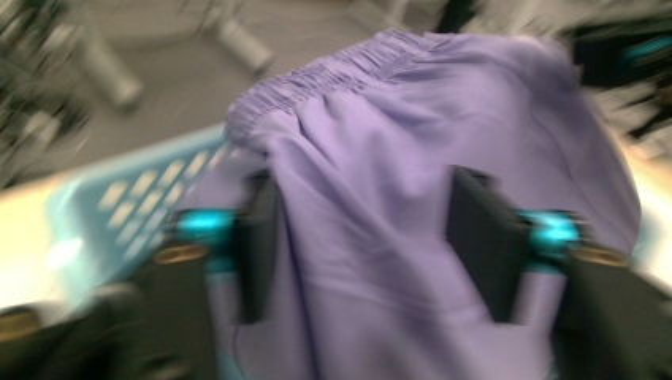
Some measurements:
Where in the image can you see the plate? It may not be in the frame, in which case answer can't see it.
can't see it
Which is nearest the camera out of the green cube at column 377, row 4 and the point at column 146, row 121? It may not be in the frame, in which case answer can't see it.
can't see it
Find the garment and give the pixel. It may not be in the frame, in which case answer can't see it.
column 381, row 143
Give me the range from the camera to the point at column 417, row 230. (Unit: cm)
17.9 centimetres
